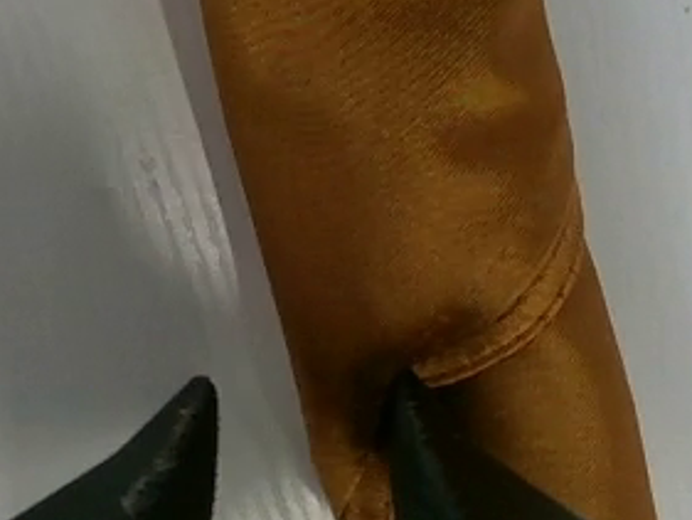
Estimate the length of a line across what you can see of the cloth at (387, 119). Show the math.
Actual size ≈ 4.9 cm
Edges: (235, 153), (560, 81)
Size in the image = √((560 − 235)² + (153 − 81)²) = 333 px
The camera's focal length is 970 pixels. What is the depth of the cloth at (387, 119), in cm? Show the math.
Depth = focal length × actual size ÷ size in the image = 970 × 4.9 ÷ 333 = 14.3 cm
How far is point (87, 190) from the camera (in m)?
0.141
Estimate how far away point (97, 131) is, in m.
0.140
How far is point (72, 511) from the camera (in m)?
0.093
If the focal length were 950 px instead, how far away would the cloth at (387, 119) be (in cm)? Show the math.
Depth = focal length × actual size ÷ size in the image = 950 × 4.9 ÷ 333 = 14.0 cm
